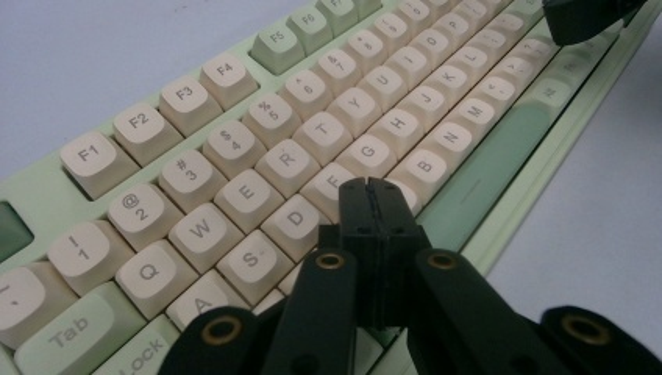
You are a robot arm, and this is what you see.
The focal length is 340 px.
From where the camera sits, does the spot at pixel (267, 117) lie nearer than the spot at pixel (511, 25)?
Yes.

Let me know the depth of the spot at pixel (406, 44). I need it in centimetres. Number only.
16.4

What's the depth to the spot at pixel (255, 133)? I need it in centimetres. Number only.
12.8

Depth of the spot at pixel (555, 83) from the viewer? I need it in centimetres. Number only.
15.3

